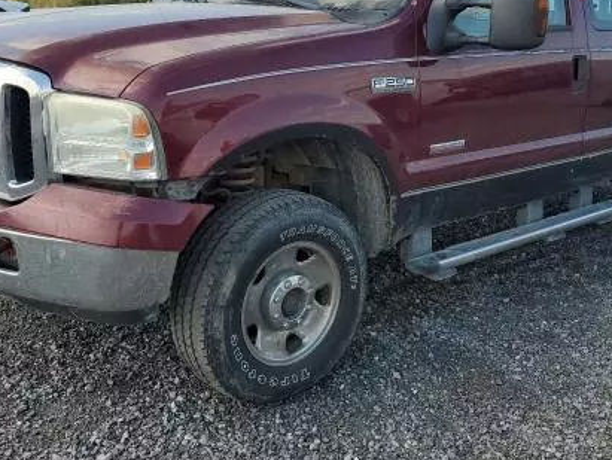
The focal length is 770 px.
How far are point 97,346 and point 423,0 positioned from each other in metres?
2.09

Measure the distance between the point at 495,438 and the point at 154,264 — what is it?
1.38 m

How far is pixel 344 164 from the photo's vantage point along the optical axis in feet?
10.9

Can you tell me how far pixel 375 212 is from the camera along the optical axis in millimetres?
3387

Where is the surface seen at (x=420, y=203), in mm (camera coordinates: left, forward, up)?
(-518, 3467, 122)

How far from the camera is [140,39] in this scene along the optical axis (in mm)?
2794

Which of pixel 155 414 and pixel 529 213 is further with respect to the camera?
pixel 529 213

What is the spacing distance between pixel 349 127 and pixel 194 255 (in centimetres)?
80

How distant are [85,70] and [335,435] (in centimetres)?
156

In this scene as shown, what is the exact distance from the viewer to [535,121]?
389cm

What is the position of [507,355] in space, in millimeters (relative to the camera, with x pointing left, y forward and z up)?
(-908, 3488, -563)

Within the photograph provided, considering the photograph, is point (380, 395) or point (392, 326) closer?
point (380, 395)

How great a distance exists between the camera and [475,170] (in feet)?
12.0

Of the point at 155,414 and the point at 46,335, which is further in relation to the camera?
the point at 46,335

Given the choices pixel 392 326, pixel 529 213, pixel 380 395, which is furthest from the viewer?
pixel 529 213

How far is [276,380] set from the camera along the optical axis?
297 centimetres

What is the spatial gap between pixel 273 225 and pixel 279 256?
0.19 meters

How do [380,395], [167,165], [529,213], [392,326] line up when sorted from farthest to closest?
1. [529,213]
2. [392,326]
3. [380,395]
4. [167,165]

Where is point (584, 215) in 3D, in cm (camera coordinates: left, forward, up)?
(-165, 453, 9)

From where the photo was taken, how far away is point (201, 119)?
261 cm

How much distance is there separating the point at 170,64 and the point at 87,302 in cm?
84

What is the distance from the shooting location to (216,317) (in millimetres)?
2747

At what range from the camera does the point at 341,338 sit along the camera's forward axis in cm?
318
